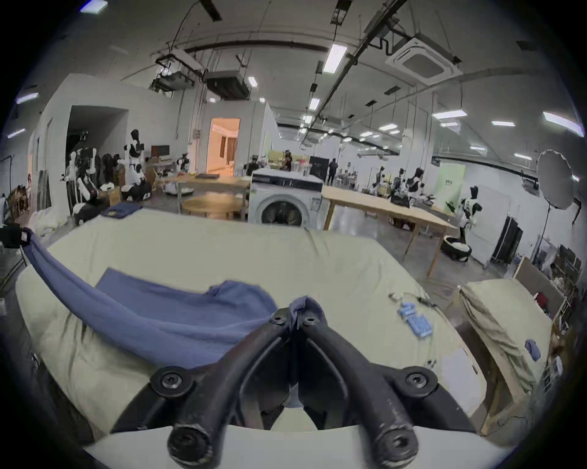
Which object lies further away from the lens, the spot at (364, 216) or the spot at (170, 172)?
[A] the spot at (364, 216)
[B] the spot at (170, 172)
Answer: A
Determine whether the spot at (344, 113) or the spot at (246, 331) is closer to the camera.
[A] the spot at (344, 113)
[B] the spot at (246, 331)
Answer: B
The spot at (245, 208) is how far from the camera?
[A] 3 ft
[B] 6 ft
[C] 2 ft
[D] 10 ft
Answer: B
